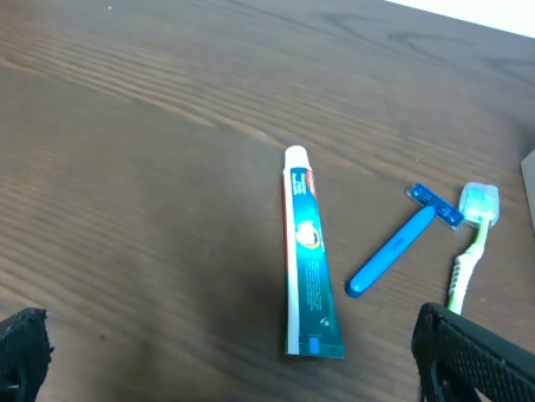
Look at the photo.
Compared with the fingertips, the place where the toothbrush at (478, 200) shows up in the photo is higher.
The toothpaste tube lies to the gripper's right.
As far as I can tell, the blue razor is 27.8 cm from the camera.
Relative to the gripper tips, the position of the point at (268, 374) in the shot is lower.
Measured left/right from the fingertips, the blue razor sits 15.6 cm to the right.
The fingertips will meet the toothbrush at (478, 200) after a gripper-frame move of 18.9 cm to the right, 5.7 cm down and 17.9 cm forward.
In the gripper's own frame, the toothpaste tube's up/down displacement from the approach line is 9.1 cm down.
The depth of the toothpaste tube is 20.8 cm.
